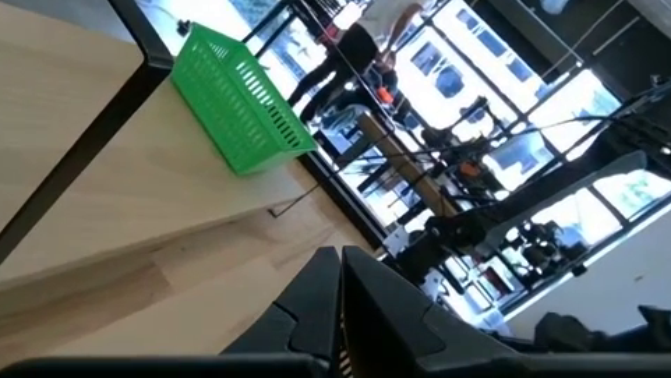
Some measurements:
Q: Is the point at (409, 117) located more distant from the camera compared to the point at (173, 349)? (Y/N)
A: Y
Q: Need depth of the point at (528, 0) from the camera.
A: 3.4 m
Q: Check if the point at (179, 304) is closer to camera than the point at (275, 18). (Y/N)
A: Y
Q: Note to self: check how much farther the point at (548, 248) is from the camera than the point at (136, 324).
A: 3.3 m
